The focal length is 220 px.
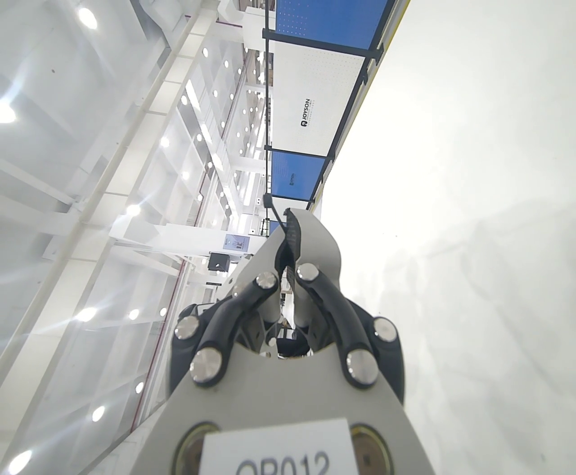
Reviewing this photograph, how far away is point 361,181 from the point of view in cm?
35.4

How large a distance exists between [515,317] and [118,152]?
6.71m

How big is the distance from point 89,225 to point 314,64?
5.57 m

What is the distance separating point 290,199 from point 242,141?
14.437 feet

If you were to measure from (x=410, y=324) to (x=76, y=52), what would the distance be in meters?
6.70

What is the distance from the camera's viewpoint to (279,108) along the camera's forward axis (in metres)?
2.43

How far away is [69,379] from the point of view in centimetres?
393.7

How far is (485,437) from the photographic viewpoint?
11.1cm

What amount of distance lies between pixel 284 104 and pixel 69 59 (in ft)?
15.75

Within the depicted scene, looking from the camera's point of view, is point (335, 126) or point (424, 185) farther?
point (335, 126)

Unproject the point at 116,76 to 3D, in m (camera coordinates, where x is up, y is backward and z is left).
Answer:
(3.444, -4.635, 4.088)

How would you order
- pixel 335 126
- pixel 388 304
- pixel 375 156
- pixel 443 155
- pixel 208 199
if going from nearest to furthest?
pixel 443 155 < pixel 388 304 < pixel 375 156 < pixel 335 126 < pixel 208 199

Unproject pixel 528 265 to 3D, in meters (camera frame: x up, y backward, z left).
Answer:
(-0.021, -0.105, -0.122)

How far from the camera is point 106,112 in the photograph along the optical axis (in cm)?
464.0

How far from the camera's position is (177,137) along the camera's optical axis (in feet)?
19.93

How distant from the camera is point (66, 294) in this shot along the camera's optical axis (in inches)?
156.71

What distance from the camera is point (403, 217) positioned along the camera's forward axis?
0.709 feet

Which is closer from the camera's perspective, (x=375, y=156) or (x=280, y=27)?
(x=375, y=156)

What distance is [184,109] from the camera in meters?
6.12

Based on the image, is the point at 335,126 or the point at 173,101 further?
the point at 173,101

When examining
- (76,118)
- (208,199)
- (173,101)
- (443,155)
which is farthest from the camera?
(208,199)

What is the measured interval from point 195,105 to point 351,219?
7.46 metres

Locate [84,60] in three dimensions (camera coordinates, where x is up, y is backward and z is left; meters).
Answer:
(3.365, -4.052, 4.254)
